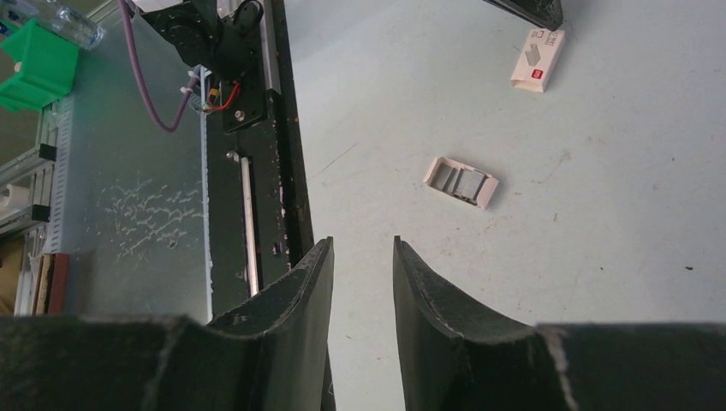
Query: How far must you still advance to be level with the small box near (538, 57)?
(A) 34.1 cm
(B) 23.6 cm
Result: (B) 23.6 cm
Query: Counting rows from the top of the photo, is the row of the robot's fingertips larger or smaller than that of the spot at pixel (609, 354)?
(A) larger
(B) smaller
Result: (B) smaller
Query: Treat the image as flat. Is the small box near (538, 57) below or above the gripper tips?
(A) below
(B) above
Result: (B) above
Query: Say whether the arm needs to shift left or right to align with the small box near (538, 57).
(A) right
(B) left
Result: (A) right
